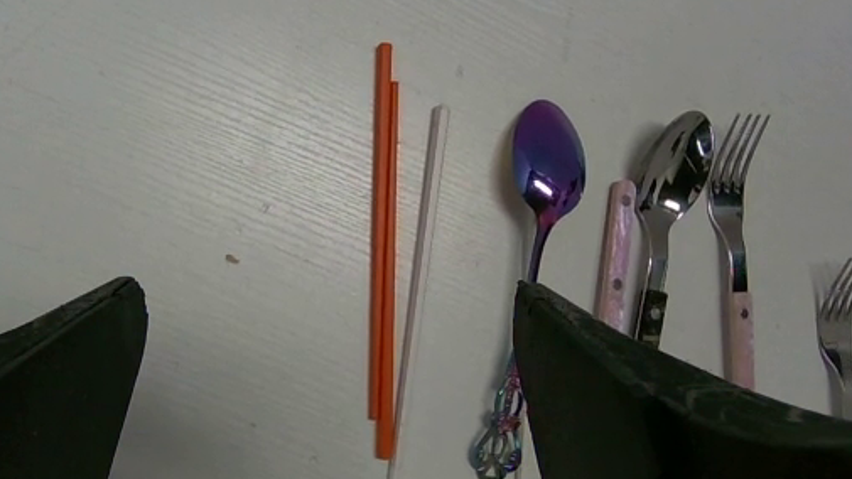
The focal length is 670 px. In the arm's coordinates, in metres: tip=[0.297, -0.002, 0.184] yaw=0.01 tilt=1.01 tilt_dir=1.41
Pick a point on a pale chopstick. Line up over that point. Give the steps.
Pale chopstick: at (439, 117)
Spot straight below the gripper: (246, 292)
Gap right in the image ≈ 0.096 m
Gap up in the image ≈ 0.091 m
Image right, in the arm's axes = (cos(yaw), sin(yaw)) = (cos(0.01), sin(0.01)) = (1.000, 0.010)
Image up, in the arm's axes = (-sin(yaw), cos(yaw)) = (-0.010, 1.000)
Move = gap right × image right + gap up × image up = 0.096 × (1.000, 0.010) + 0.091 × (-0.010, 1.000) = (0.095, 0.092) m
Goal = tip + move = (0.297, -0.002) + (0.095, 0.092) = (0.392, 0.090) m
Length of the move = √(0.095² + 0.092²) = 0.132 m
Lined up already (within 0.02 m)? 0.132 ≥ 0.02, so no
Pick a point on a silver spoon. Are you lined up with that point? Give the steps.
Silver spoon: at (675, 167)
Spot straight below the gripper: (246, 292)
Gap right in the image ≈ 0.221 m
Gap up in the image ≈ 0.068 m
Image right, in the arm's axes = (cos(yaw), sin(yaw)) = (cos(0.01), sin(0.01)) = (1.000, 0.010)
Image up, in the arm's axes = (-sin(yaw), cos(yaw)) = (-0.010, 1.000)
Move = gap right × image right + gap up × image up = 0.221 × (1.000, 0.010) + 0.068 × (-0.010, 1.000) = (0.220, 0.070) m
Goal = tip + move = (0.297, -0.002) + (0.220, 0.070) = (0.517, 0.068) m
Length of the move = √(0.220² + 0.070²) = 0.231 m
Lined up (within 0.02 m)? 0.231 ≥ 0.02, so no
